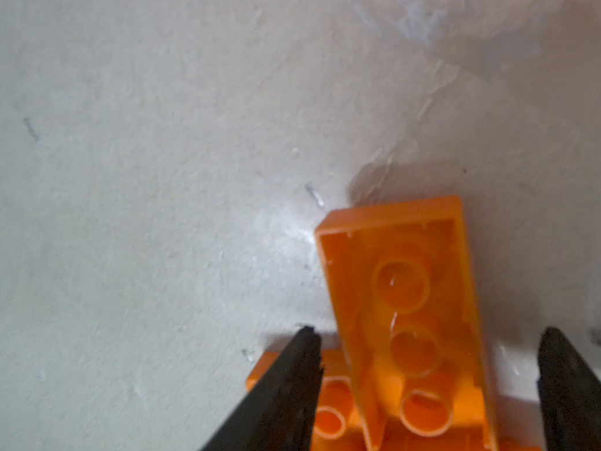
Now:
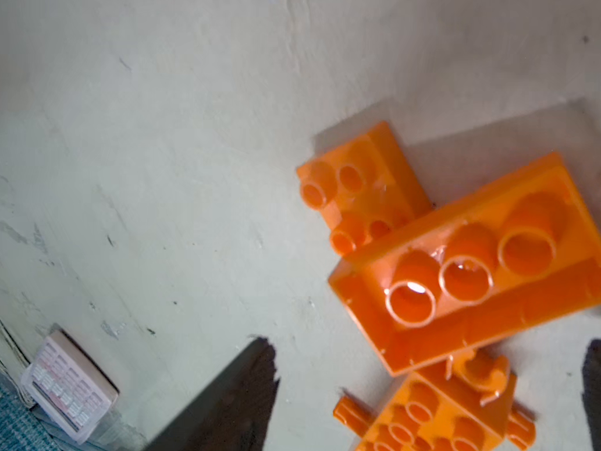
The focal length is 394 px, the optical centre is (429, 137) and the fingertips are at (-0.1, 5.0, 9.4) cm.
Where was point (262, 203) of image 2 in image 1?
[164, 360]
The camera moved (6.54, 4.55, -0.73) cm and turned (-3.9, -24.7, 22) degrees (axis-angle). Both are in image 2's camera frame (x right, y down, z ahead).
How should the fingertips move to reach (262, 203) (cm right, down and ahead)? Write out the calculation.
Match in image 1: (164, 360)
Lens distortion: small
Corrected for the turn = (164, 360) rotated by (3.9, 24.7, -22) degrees = (444, 342)
Parallax in x = 444 - 262 = 182 px
Pixels from centre = 444 - 429 = 15 px
Depth = (focal length × move right - pixels from centre × move ahead) / parallax = (394 × 6.54 - 15 × (-0.73)) / 182 = (2576.76 - (-10.95)) / 182 = 2587.71 / 182 = 14.2 cm
Right of the camera ≈ -6.0 cm
Down from the camera ≈ 2.2 cm
From the fingertips = (right, down, depth) - fingertips = (-6.0, 2.2, 14.2) - (-0.1, 5.0, 9.4) = (-5.9, -2.8, 4.8) cm
Would closing now pinch that exact spot? no
